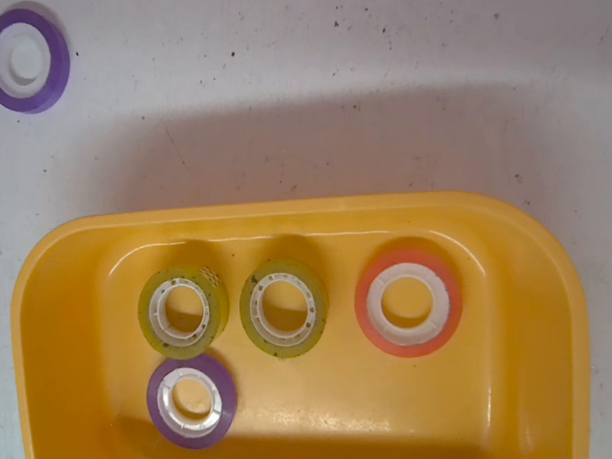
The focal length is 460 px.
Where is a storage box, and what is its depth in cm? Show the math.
Location: (548, 353)
Edges: (21, 421), (588, 391)
Size in the image = √((588 - 21)² + (421 - 391)²) = 568 px
Actual size ≈ 25.0 cm
Distance = focal length × actual size / size in the image = 460 × 25.0 / 568 = 20.2 cm
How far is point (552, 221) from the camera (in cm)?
22.8
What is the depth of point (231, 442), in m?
0.273
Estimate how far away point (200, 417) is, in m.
0.275
